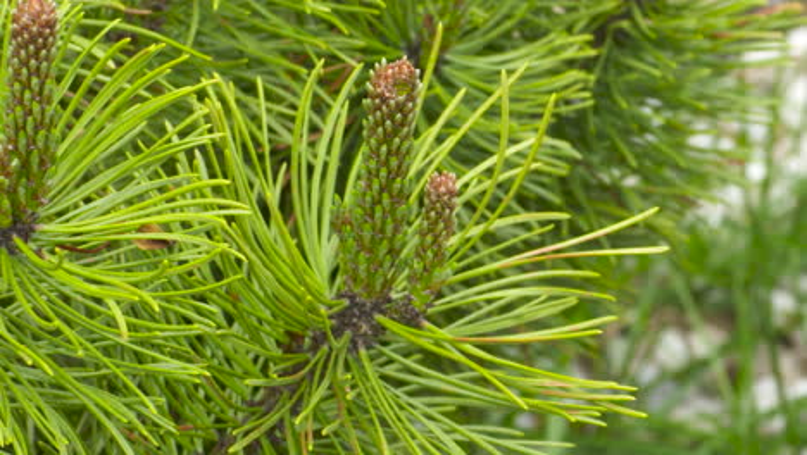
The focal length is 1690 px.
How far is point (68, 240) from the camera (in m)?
0.301
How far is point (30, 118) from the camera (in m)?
0.286
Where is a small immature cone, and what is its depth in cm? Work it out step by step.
Position in the image: (381, 183)
Opposite edges: (366, 299), (400, 59)
Span in the image = √((400 − 366)² + (299 − 59)²) = 242 px
Physical span ≈ 4.4 cm
Depth = focal length × physical span ÷ span in the image = 1690 × 4.4 ÷ 242 = 30.7 cm
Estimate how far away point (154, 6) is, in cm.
37.8
